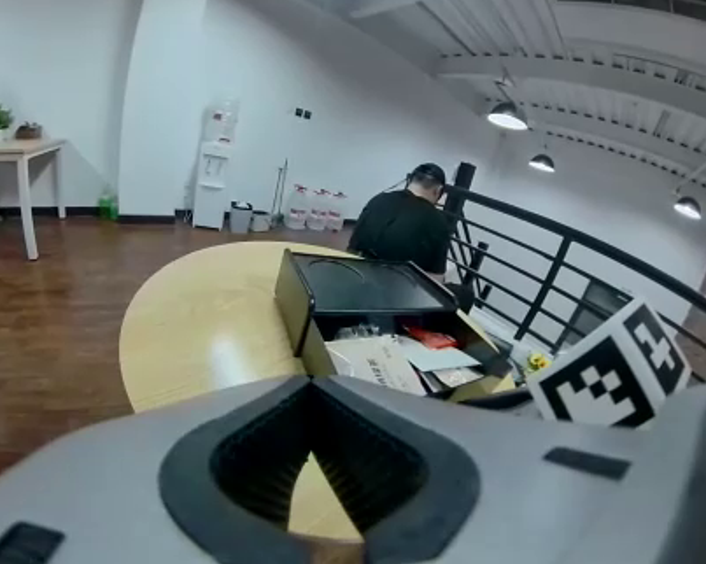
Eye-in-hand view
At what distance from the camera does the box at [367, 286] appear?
About 37.3 centimetres.

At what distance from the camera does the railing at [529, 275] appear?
About 173.8 centimetres.

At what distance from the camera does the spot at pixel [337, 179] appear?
About 324.4 centimetres.

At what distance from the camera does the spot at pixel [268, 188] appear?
About 272.3 centimetres.

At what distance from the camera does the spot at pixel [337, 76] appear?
About 252.0 centimetres.

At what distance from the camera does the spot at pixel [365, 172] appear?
About 345.1 centimetres.

